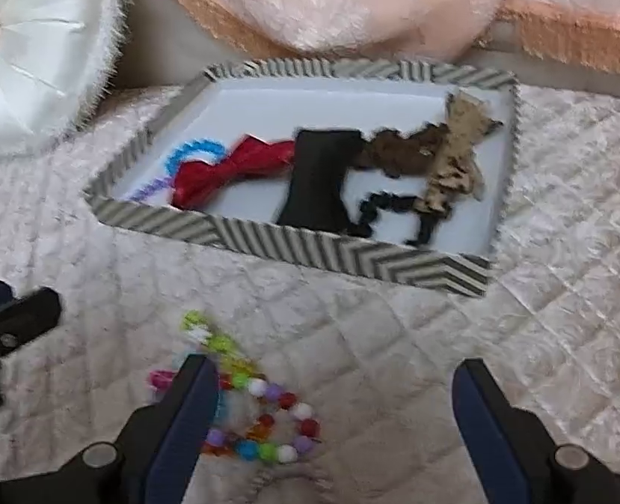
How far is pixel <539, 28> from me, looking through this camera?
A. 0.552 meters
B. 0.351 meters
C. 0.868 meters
B. 0.351 meters
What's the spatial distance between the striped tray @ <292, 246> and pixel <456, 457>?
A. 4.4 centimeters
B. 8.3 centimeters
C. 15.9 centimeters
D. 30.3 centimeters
C. 15.9 centimeters
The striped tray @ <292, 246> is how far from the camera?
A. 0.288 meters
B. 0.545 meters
A. 0.288 meters
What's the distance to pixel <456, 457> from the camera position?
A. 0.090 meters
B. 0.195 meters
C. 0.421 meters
B. 0.195 meters
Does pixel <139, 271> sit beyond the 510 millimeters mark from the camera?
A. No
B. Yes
A. No
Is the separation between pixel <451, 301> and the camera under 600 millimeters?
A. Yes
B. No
A. Yes
